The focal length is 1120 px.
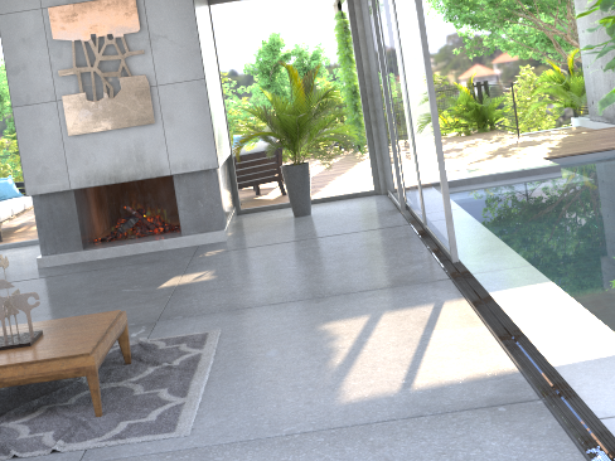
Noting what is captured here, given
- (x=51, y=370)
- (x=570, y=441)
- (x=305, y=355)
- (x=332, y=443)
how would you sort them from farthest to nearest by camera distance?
(x=305, y=355), (x=51, y=370), (x=332, y=443), (x=570, y=441)

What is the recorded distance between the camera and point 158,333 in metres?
7.77

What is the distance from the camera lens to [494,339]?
6.35 metres

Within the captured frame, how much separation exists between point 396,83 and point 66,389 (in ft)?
18.8

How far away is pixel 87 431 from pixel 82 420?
0.18 metres

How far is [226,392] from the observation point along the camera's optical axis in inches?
239

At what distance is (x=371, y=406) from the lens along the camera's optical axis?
18.0 ft

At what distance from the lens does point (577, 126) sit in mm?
20954

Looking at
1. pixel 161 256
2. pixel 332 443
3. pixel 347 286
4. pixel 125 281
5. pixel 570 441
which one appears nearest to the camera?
pixel 570 441

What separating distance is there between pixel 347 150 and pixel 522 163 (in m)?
2.51

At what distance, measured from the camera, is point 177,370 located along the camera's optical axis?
6.63 metres

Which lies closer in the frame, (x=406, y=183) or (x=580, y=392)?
(x=580, y=392)

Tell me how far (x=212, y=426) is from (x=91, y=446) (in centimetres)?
59

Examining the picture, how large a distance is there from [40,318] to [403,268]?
2.91 metres

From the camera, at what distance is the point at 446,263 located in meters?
8.67

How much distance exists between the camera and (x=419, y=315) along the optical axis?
718 centimetres

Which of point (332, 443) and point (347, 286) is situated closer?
point (332, 443)

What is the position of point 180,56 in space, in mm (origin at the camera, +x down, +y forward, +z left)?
(-1805, 11432, 1312)

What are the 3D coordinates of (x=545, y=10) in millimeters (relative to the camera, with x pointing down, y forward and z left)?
(-5061, 25578, -5467)

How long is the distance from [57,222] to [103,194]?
1690 mm

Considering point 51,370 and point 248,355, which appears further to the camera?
point 248,355

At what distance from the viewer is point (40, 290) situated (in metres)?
10.3

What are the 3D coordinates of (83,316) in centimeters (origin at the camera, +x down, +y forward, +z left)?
(53, 687, 137)
